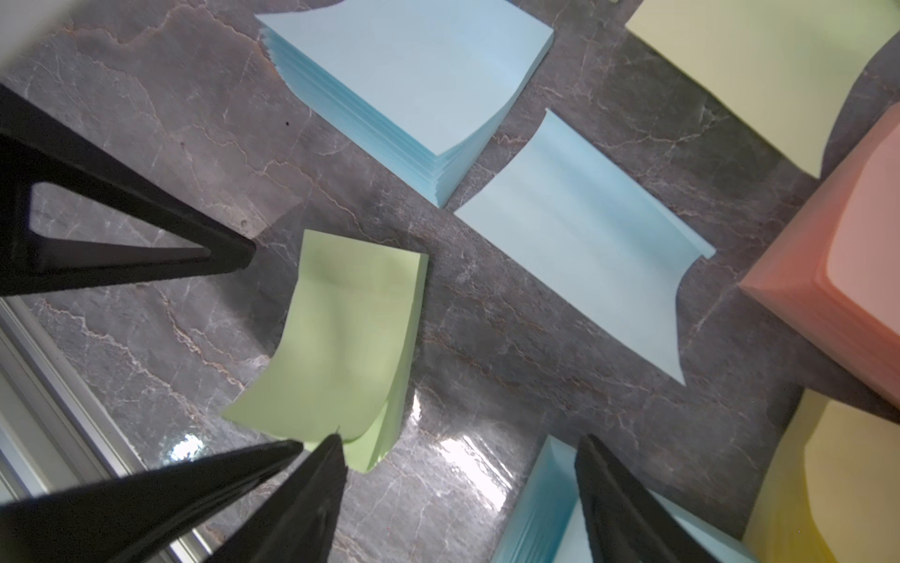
Which gripper-frame move puts the fingers right at the blue page seen at (564, 212)? Use cm. Digits only. Positive means right and up and forward.
Answer: (4.2, 5.1, 6.4)
If we only count the gripper's forward direction, how far is the green page seen at (779, 57) from the fingertips? Use cm. Digits only.
Answer: 7.8
Tell me which way, left or right, the TCP should go for the green page seen at (779, 57).
Answer: right
In the gripper frame, how far must I translate up or down so I'm aligned with the green page seen at (779, 57)? Use cm. Digits only. Count up as positive.
Answer: 10.3
